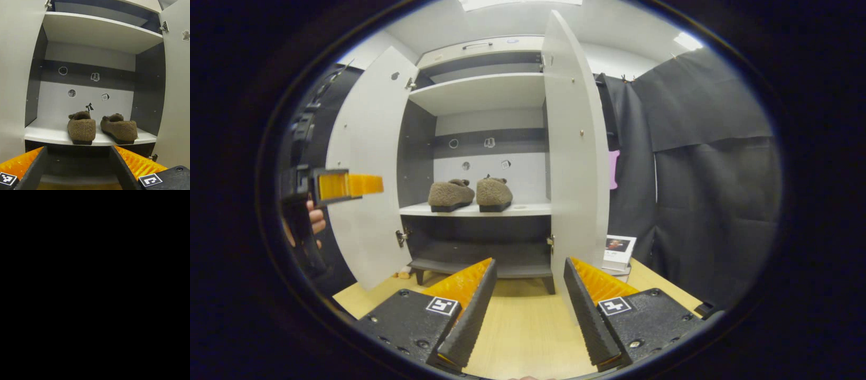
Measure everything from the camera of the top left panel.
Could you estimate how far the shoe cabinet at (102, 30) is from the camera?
43.8 centimetres.

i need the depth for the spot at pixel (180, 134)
31.6 centimetres.

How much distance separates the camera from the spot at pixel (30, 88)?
41.4 centimetres.

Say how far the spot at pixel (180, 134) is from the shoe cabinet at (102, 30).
48.8 centimetres.

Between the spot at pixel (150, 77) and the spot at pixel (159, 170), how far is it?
51.7 centimetres.

